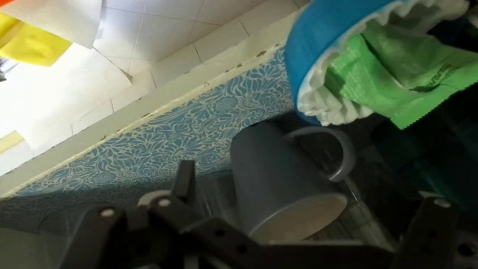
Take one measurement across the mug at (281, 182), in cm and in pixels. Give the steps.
True size ≈ 9.4 cm
Endpoints: (234, 182), (339, 182)
Size in the image = 339 - 234 = 105 px
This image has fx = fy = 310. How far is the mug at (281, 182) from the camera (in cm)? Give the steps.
Depth = focal length × true size / size in the image = 310 × 9.4 / 105 = 27.8 cm
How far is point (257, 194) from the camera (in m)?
0.26
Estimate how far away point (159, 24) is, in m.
0.61
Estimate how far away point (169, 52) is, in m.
0.67
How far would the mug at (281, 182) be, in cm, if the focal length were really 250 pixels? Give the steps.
Depth = focal length × true size / size in the image = 250 × 9.4 / 105 = 22.4 cm
